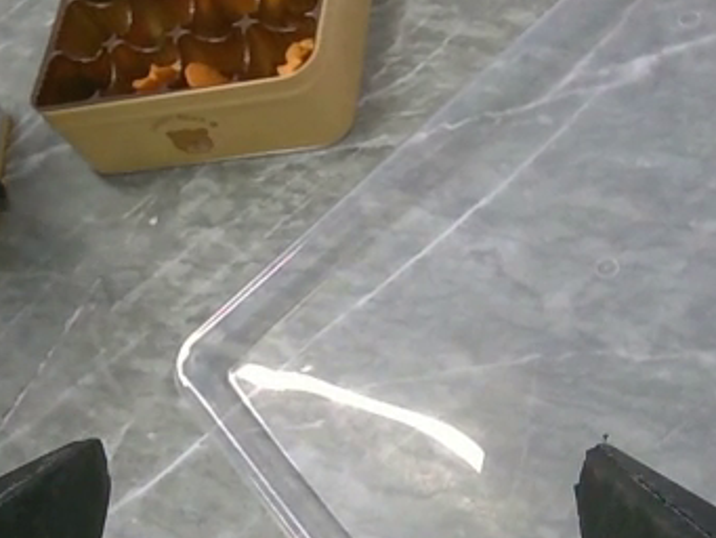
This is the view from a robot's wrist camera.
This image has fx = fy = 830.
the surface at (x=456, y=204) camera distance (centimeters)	43.0
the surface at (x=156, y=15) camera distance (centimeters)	52.5
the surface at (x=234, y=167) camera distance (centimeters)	49.6
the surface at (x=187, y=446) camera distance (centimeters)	41.0
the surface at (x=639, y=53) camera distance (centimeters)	44.1
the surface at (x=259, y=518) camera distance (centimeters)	37.8
